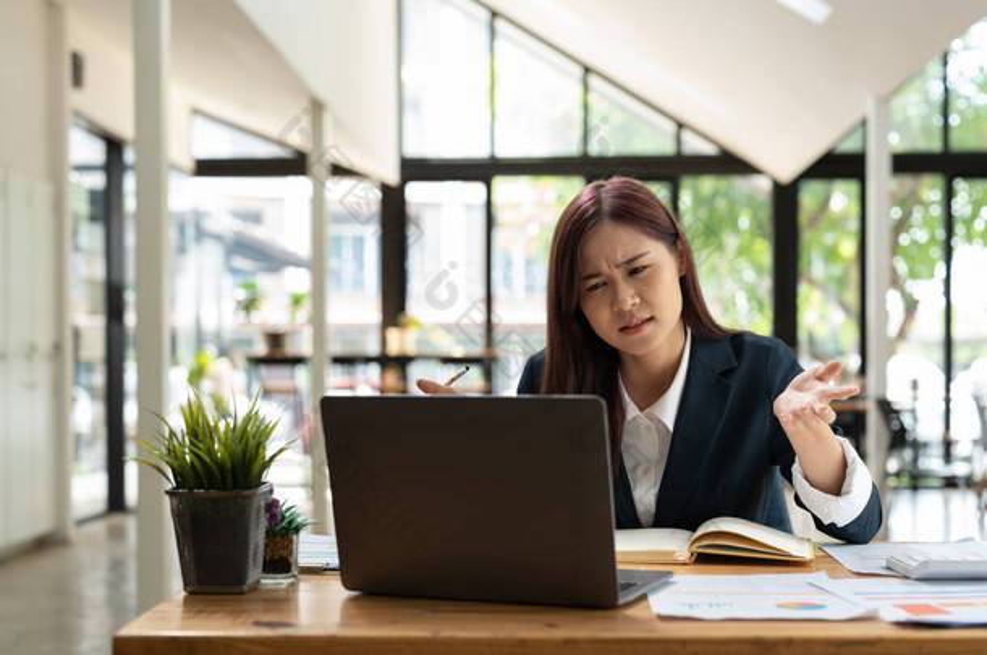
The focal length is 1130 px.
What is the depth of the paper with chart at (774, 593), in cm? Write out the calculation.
Opposite edges: (648, 604), (867, 606)
Actual span ≈ 25.6 cm
Apparent span = √((867 - 648)² + (606 - 604)²) = 219 px
Distance = focal length · actual span / apparent span = 1130 · 25.6 / 219 = 132.1 cm
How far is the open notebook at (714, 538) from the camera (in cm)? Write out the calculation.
Opposite edges: (614, 543), (809, 541)
Actual span ≈ 26.9 cm
Apparent span = √((809 - 614)² + (543 - 541)²) = 195 px
Distance = focal length · actual span / apparent span = 1130 · 26.9 / 195 = 155.9 cm
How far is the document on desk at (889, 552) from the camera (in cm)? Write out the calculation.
Opposite edges: (831, 557), (986, 554)
Actual span ≈ 22.2 cm
Apparent span = √((986 - 831)² + (557 - 554)²) = 155 px
Distance = focal length · actual span / apparent span = 1130 · 22.2 / 155 = 161.8 cm
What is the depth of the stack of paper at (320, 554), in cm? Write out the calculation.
Opposite edges: (297, 552), (337, 552)
Actual span ≈ 5.9 cm
Apparent span = 337 - 297 = 40 px
Distance = focal length · actual span / apparent span = 1130 · 5.9 / 40 = 166.7 cm
